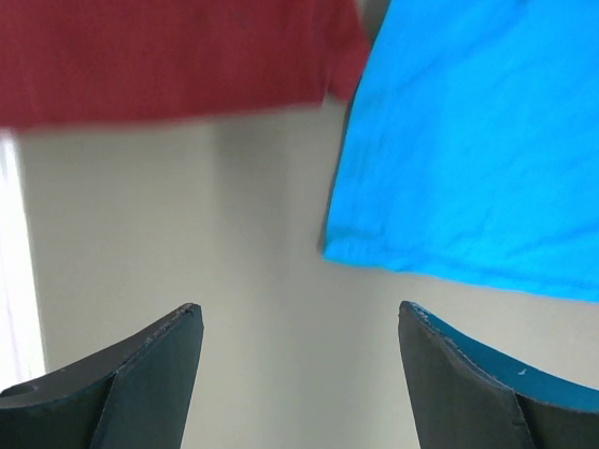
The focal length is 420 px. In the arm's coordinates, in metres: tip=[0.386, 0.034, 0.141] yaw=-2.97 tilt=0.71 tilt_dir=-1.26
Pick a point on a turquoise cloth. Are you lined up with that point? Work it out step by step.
Turquoise cloth: at (487, 167)
Going straight down, the gripper lands at: (324, 256)
Error right in the image ≈ 0.095 m
Error up in the image ≈ 0.055 m
Image right, in the arm's axes = (cos(yaw), sin(yaw)) = (cos(-2.97), sin(-2.97)) = (-0.985, -0.171)
Image up, in the arm's axes = (-sin(yaw), cos(yaw)) = (0.171, -0.985)
Move = error right × image right + error up × image up = 0.095 × (-0.985, -0.171) + 0.055 × (0.171, -0.985) = (-0.084, -0.070) m
Goal = tip + move = (0.386, 0.034) + (-0.084, -0.070) = (0.302, -0.036) m
Distance to move = √((-0.084)² + (-0.070)²) = 0.109 m
Lined up (within 0.02 m)? 0.109 ≥ 0.02, so no
